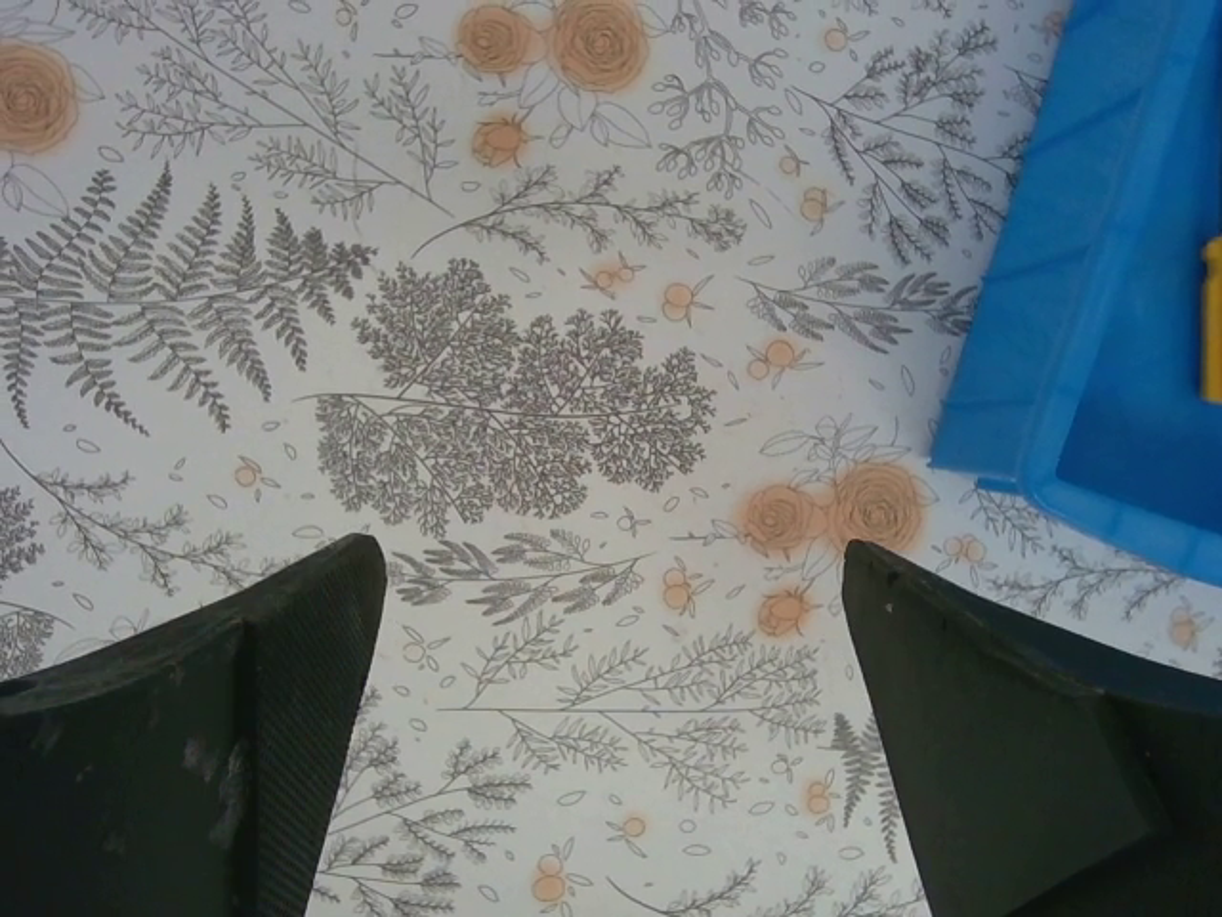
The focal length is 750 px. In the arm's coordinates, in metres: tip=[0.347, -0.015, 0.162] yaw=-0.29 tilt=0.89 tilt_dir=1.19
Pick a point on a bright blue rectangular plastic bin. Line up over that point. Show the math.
Bright blue rectangular plastic bin: at (1037, 386)
Spot straight below the gripper: (572, 513)
Offset right in the image ≈ 0.155 m
Offset up in the image ≈ 0.045 m
Image right, in the arm's axes = (cos(yaw), sin(yaw)) = (cos(-0.29), sin(-0.29)) = (0.958, -0.286)
Image up, in the arm's axes = (-sin(yaw), cos(yaw)) = (0.286, 0.958)
Move = offset right × image right + offset up × image up = 0.155 × (0.958, -0.286) + 0.045 × (0.286, 0.958) = (0.161, -0.001) m
Goal = tip + move = (0.347, -0.015) + (0.161, -0.001) = (0.508, -0.016) m
Length of the move = √(0.161² + (-0.001)²) = 0.161 m
Lined up before the move (within 0.02 m)? 0.161 ≥ 0.02, so no
